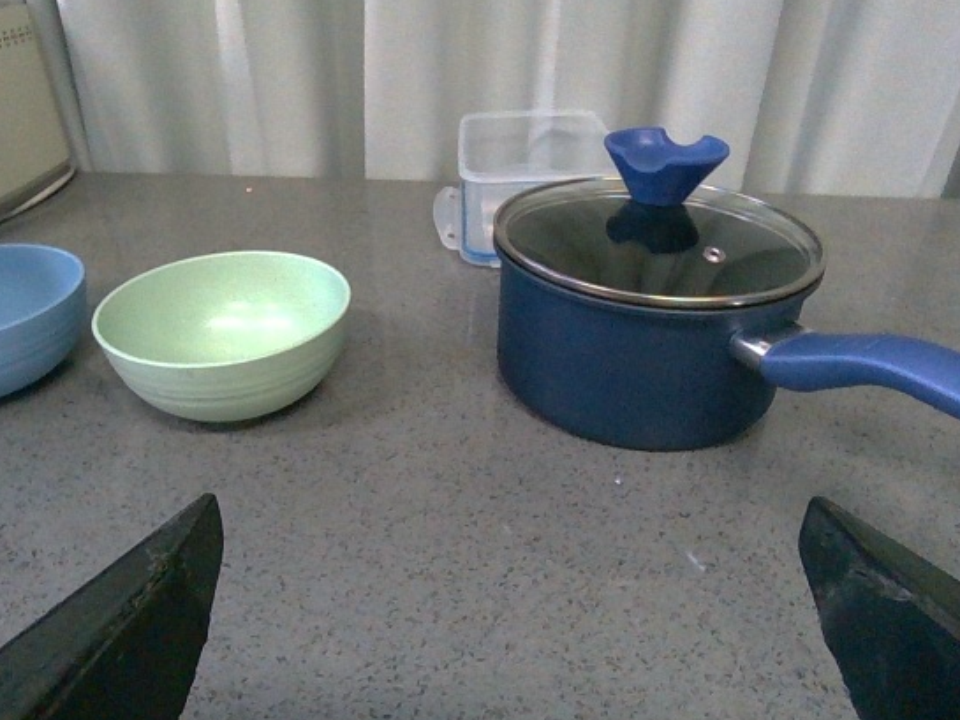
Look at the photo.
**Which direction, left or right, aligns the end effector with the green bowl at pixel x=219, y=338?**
Left

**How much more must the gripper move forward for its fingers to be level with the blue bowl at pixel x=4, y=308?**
Around 0.321 m

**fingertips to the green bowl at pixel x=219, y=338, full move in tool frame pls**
0.143 m to the left, then 0.133 m down, then 0.296 m forward

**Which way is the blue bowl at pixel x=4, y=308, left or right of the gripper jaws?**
Left

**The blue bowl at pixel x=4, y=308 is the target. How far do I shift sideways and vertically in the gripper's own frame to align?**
0.287 m to the left, then 0.125 m down

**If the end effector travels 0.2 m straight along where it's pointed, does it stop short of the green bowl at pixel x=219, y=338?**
Yes

